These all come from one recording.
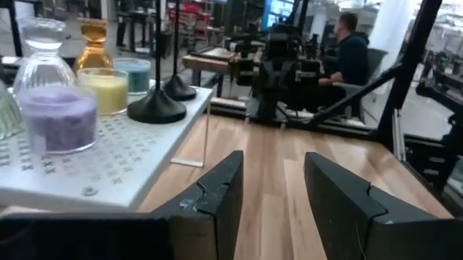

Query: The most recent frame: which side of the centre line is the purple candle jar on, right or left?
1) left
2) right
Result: 1) left
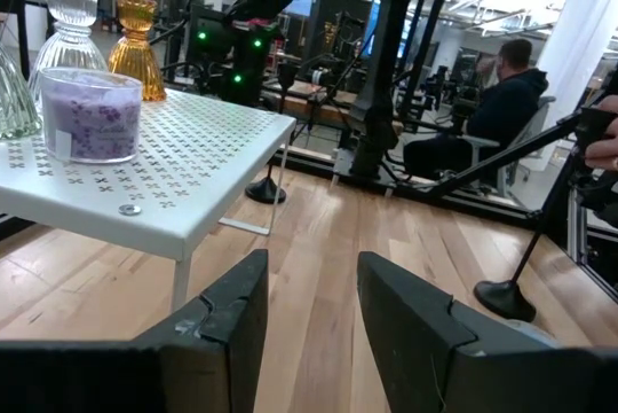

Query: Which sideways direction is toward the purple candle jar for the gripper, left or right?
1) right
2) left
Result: 2) left
